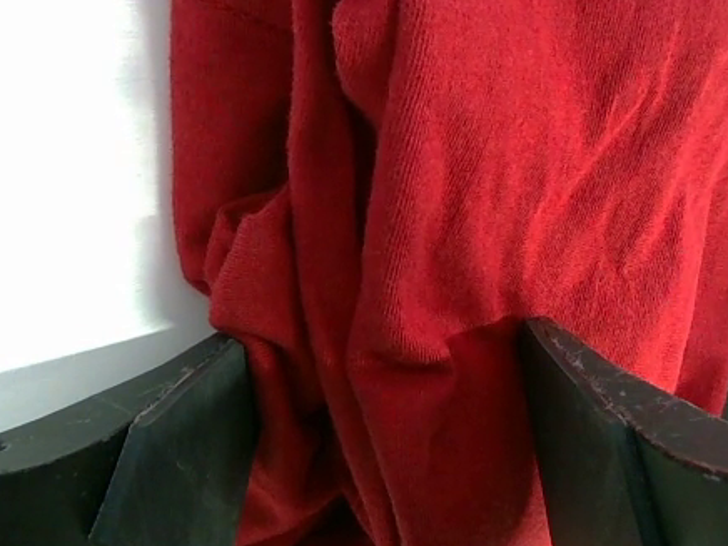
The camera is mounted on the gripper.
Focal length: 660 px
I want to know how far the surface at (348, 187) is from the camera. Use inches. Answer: 4.4
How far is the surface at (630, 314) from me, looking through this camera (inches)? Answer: 5.7
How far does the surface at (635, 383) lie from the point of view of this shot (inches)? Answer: 3.8
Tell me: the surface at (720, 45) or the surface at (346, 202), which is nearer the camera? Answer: surface at (346, 202)
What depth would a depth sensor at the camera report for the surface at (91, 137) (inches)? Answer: 4.8
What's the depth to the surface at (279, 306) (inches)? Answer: 4.7
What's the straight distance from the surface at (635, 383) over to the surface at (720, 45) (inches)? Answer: 3.4
